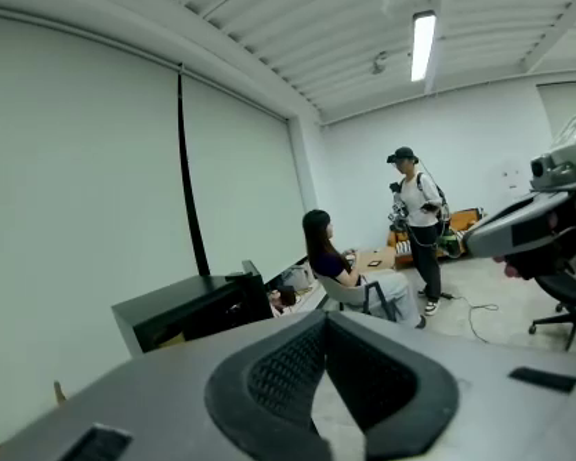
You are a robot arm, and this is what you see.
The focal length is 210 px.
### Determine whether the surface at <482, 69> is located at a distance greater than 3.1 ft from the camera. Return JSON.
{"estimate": true}

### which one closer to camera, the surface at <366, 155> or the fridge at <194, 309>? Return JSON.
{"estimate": "fridge at <194, 309>"}

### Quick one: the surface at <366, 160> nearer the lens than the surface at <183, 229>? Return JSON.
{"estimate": false}

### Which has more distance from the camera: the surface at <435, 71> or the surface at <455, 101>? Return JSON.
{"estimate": "surface at <455, 101>"}

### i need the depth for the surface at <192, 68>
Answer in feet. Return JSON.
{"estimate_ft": 4.9}

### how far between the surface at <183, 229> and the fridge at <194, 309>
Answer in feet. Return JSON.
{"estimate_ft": 3.3}

